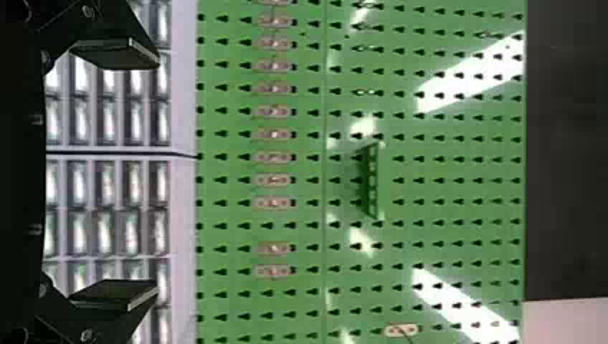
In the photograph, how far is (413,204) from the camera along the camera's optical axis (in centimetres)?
71.4

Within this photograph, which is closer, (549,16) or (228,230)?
(228,230)

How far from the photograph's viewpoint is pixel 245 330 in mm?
672

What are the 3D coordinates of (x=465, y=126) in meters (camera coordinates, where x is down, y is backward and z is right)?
(-0.114, -0.728, 0.377)

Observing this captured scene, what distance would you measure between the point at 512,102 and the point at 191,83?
2.431ft

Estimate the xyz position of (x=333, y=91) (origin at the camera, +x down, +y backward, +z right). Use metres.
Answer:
(-0.190, -0.703, 0.063)

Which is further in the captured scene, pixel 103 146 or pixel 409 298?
pixel 409 298

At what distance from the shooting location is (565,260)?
846mm

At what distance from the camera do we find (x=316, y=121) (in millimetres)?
688

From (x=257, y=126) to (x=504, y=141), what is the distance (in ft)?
1.923

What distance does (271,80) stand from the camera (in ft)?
2.222

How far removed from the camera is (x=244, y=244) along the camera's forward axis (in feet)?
2.202

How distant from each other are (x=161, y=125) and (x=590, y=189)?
3.567 feet

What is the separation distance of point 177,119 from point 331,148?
325 millimetres

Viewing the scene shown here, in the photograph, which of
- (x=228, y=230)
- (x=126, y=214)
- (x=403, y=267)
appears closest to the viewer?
(x=126, y=214)

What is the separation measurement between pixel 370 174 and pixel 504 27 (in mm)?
496

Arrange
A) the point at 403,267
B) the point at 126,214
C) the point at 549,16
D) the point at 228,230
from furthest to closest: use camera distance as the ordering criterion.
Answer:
the point at 549,16
the point at 403,267
the point at 228,230
the point at 126,214

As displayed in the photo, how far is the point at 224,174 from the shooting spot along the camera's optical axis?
0.666 m

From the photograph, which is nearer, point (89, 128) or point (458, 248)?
point (89, 128)

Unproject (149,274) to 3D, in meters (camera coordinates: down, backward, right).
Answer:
(0.162, -0.501, -0.253)

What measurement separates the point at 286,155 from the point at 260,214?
140 mm

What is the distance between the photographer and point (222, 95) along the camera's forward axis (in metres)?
0.666

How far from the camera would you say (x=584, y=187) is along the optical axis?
84.6 cm
